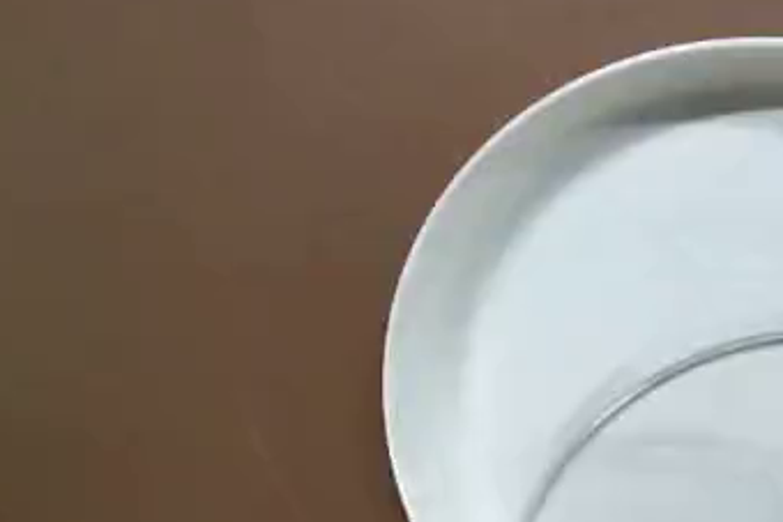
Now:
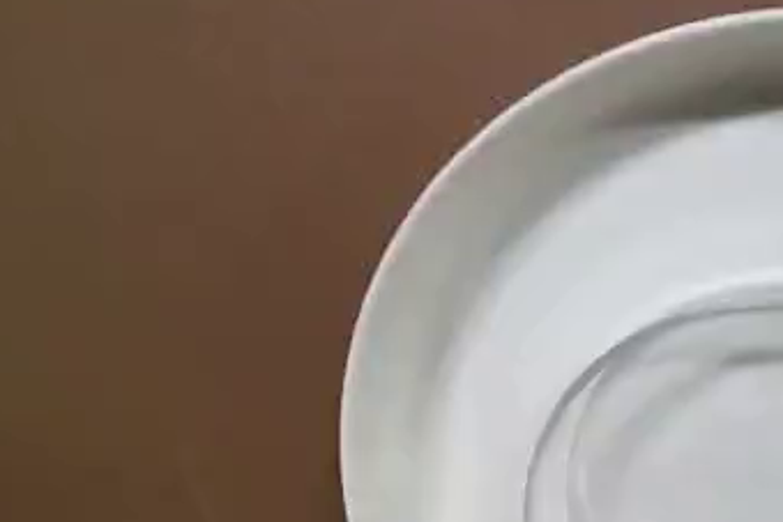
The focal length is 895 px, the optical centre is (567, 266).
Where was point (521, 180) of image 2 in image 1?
[518, 173]
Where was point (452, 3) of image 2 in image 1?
[462, 28]
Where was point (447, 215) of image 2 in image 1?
[458, 201]
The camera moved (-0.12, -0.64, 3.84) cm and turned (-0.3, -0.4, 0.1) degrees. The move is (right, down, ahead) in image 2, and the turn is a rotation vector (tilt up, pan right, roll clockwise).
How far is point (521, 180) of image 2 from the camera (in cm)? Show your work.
In image 1: (518, 173)
Lens distortion: small
Without the rotation = (518, 173) rotated by (0.3, 0.4, -0.1) degrees = (524, 168)
Disparity in y = 168 − 180 = -12 px
Pixels from centre = 168 − 266 = -98 px
Depth = (focal length × move down − pixels from centre × move ahead) / disparity = (895 × (-0.64) − (-98) × 3.84) / (-12) = (-572.8 − (-376.32)) / (-12) = -196.48 / (-12) = 16.4 cm
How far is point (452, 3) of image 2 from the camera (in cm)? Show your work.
In image 1: (462, 28)
Lens distortion: small
Without the rotation = (462, 28) rotated by (0.3, 0.4, -0.1) degrees = (468, 23)
Disparity in y = 23 − 3 = 20 px
Pixels from centre = 23 − 266 = -243 px
Depth = (focal length × move down − pixels from centre × move ahead) / disparity = (895 × (-0.64) − (-243) × 3.84) / 20 = (-572.8 − (-933.12)) / 20 = 360.32 / 20 = 18.0 cm
